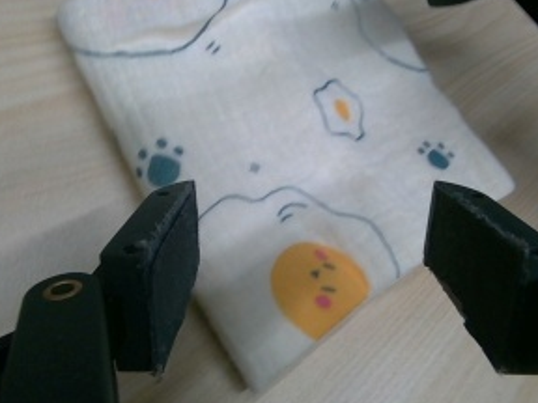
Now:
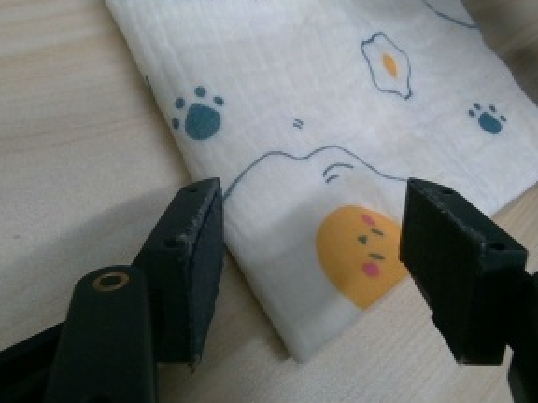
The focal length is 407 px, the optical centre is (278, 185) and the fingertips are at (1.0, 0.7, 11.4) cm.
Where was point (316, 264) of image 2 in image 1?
[270, 298]
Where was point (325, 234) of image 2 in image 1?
[280, 269]
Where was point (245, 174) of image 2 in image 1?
[202, 218]
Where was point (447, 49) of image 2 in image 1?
[397, 92]
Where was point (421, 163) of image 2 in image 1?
[371, 200]
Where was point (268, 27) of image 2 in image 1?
[226, 80]
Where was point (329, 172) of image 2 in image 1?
[284, 212]
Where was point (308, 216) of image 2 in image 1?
[263, 253]
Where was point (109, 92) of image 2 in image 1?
[78, 144]
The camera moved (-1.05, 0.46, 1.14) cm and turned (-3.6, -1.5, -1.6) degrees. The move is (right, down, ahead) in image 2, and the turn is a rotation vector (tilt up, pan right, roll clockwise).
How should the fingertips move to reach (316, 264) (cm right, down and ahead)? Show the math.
In image 1: (270, 298)
Lens distortion: small
With the camera's turn undone = (270, 298) rotated by (3.6, 1.5, 1.6) degrees = (278, 271)
Disparity in x = 278 - 316 = -38 px
Pixels from centre = 278 - 278 = 0 px
Depth = (focal length * move right - pixels from centre * move ahead) / disparity = (407 * (-1.05) - 0 * 1.14) / (-38) = (-427.35 - 0) / (-38) = -427.35 / (-38) = 11.2 cm
Right of the camera = (x - centre x) * depth / focal length = (316 - 278) * 11.2 / 407 = 1.0 cm
Down from the camera = (y - centre y) * depth / focal length = (264 - 185) * 11.2 / 407 = 2.2 cm
Offset = (right, down, depth) - fingertips = (1.0, 2.2, 11.2) - (1.0, 0.7, 11.4) = (0.0, 1.5, -0.2) cm
Between the fingers? maybe
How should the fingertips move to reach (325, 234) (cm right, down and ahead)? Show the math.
In image 1: (280, 269)
Lens distortion: small
With the camera's turn undone = (280, 269) rotated by (3.6, 1.5, 1.6) degrees = (289, 243)
Disparity in x = 289 - 325 = -36 px
Pixels from centre = 289 - 278 = 11 px
Depth = (focal length * move right - pixels from centre * move ahead) / disparity = (407 * (-1.05) - 11 * 1.14) / (-36) = (-427.35 - 12.54) / (-36) = -439.89 / (-36) = 12.2 cm
Right of the camera = (x - centre x) * depth / focal length = (325 - 278) * 12.2 / 407 = 1.4 cm
Down from the camera = (y - centre y) * depth / focal length = (234 - 185) * 12.2 / 407 = 1.5 cm
Offset = (right, down, depth) - fingertips = (1.4, 1.5, 12.2) - (1.0, 0.7, 11.4) = (0.4, 0.8, 0.8) cm
Between the fingers? maybe
